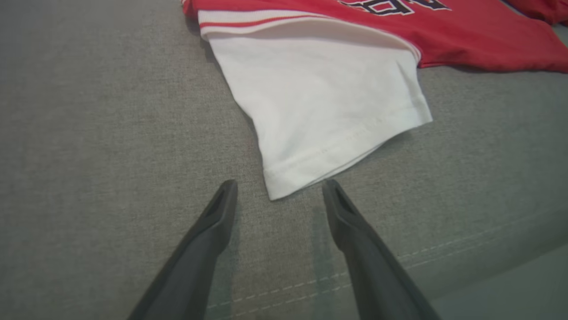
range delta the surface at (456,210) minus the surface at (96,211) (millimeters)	31
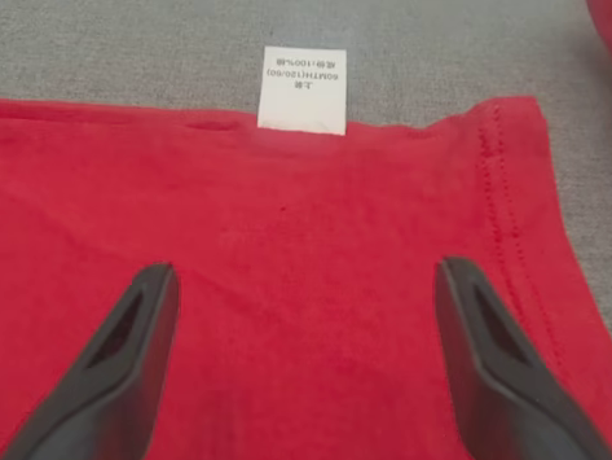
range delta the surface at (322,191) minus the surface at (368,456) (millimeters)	49
